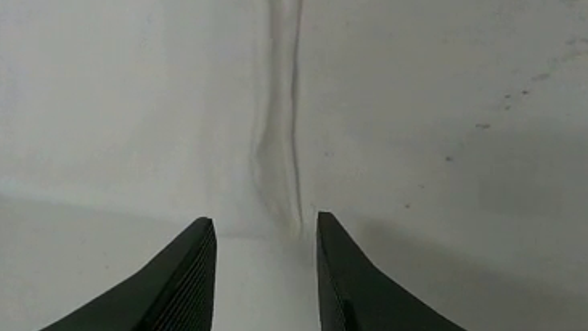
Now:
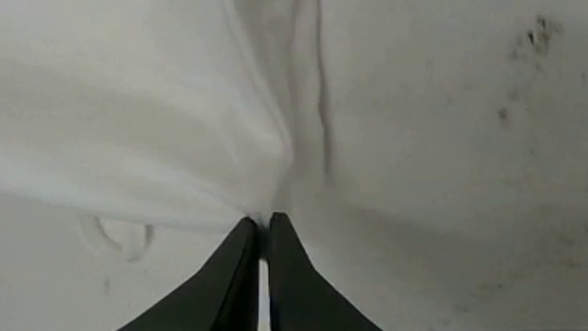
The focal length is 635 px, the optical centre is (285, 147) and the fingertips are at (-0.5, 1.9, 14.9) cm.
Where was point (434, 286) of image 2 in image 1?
[452, 109]
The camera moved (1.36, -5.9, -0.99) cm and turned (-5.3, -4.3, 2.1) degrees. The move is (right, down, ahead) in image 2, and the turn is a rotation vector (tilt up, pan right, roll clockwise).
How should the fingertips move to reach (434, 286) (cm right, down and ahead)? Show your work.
In image 1: (452, 109)
Lens distortion: small
Without the rotation = (452, 109) rotated by (5.3, 4.3, -2.1) degrees = (503, 41)
Parallax in y = 41 - 286 = -245 px
Pixels from centre = 41 - 147 = -106 px
Depth = (focal length × move down - pixels from centre × move ahead) / parallax = (635 × (-5.9) - (-106) × (-0.99)) / (-245) = (-3746.5 - 104.94) / (-245) = -3851.44 / (-245) = 15.7 cm
Right of the camera = (x - centre x) × depth / focal length = (434 - 285) × 15.7 / 635 = 3.7 cm
Down from the camera = (y - centre y) × depth / focal length = (286 - 147) × 15.7 / 635 = 3.4 cm
Offset = (right, down, depth) - fingertips = (3.7, 3.4, 15.7) - (-0.5, 1.9, 14.9) = (4.2, 1.5, 0.8) cm
Would closing now pinch that exact spot? maybe
